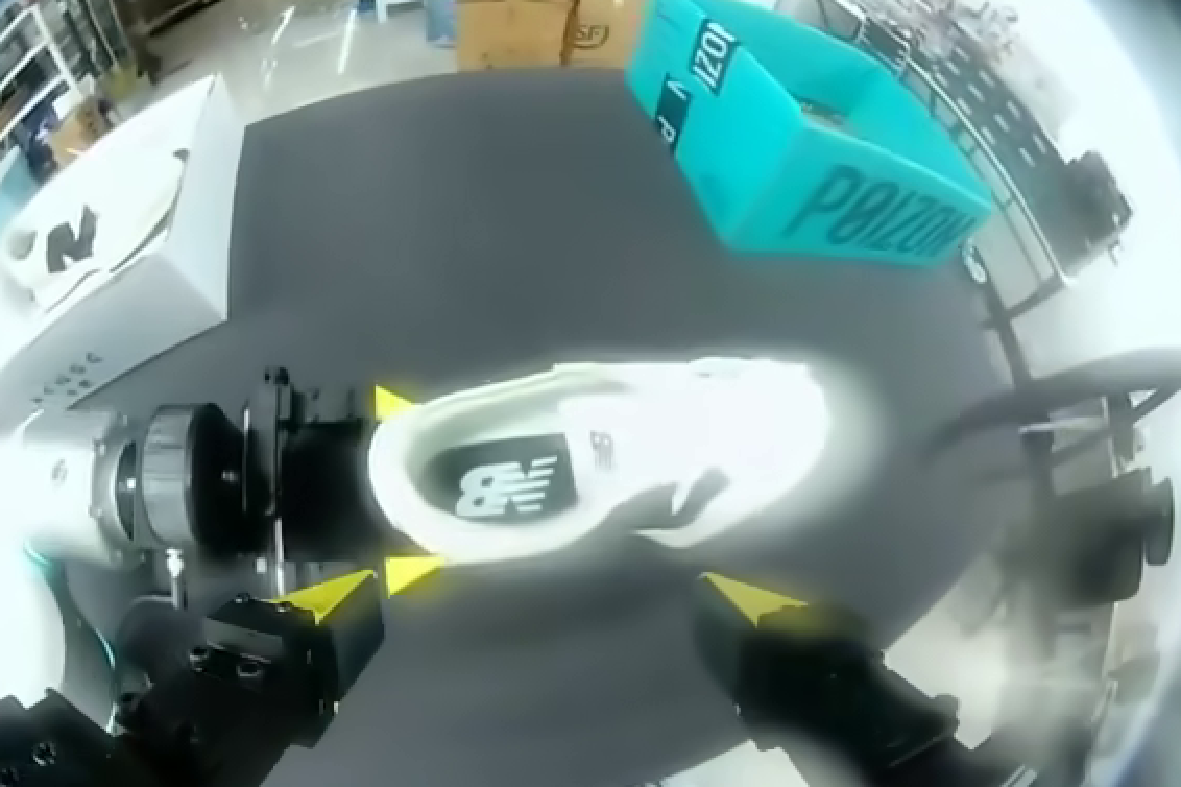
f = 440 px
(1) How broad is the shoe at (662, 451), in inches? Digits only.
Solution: 3.1
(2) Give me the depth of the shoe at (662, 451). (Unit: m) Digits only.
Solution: 0.201
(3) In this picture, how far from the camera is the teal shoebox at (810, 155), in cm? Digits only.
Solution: 23.2
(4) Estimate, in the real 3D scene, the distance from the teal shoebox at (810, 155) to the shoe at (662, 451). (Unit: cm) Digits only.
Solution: 24.8
